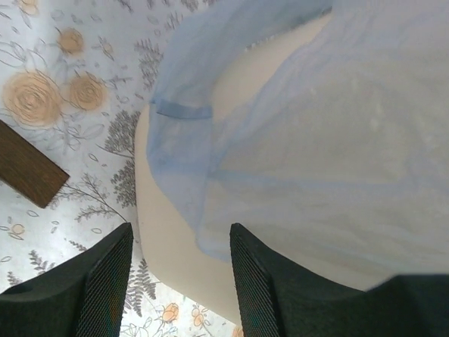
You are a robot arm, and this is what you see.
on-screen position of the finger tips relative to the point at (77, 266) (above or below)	Above
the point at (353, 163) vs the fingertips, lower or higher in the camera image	Higher
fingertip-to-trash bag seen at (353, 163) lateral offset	Right 6.6 centimetres
